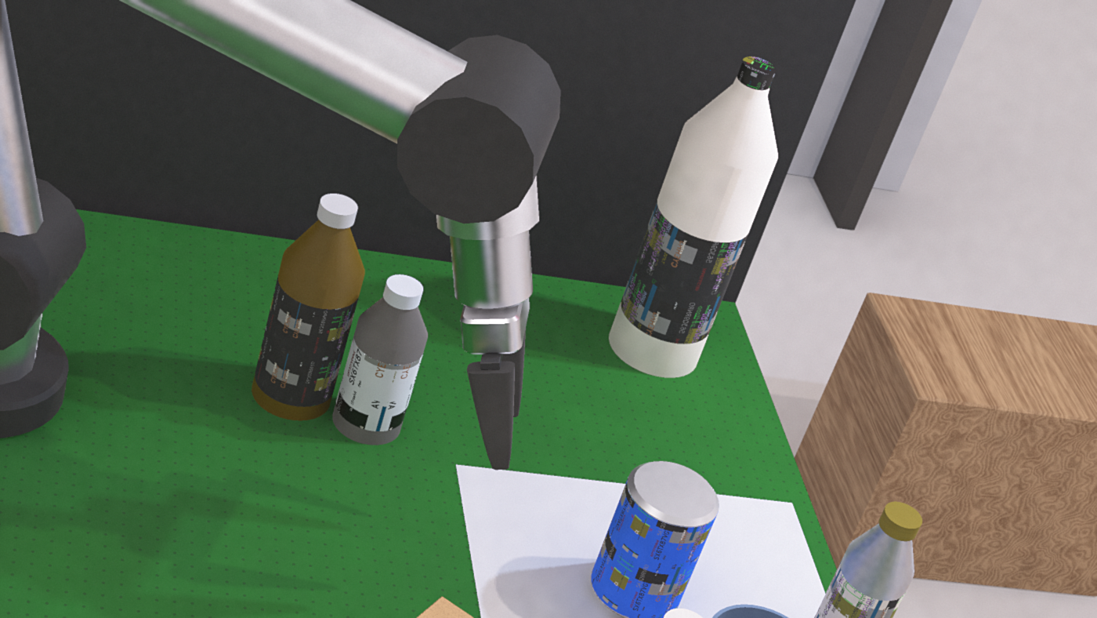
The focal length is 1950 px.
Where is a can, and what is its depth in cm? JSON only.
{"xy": [654, 539], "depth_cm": 148.2}
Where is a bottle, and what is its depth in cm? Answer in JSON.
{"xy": [875, 568], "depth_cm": 147.5}
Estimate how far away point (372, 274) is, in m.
1.827
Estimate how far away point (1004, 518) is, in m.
3.117
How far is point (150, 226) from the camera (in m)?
1.792
